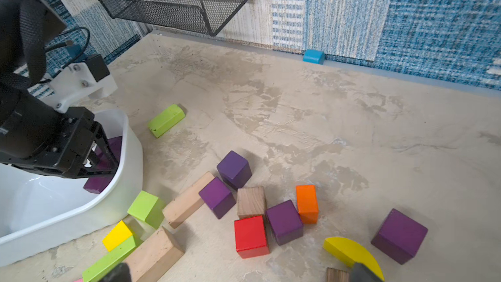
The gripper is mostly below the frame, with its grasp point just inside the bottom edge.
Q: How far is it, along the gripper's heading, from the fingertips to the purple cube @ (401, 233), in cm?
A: Around 8.4 cm
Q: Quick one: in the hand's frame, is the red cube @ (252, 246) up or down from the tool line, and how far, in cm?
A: Down: 8.5 cm
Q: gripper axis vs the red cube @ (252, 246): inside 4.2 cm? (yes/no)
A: No
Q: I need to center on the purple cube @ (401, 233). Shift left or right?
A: Right
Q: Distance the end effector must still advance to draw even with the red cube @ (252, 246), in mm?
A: Around 94 mm
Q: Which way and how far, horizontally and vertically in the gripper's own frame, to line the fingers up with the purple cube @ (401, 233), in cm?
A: Right: 14.0 cm, down: 5.8 cm
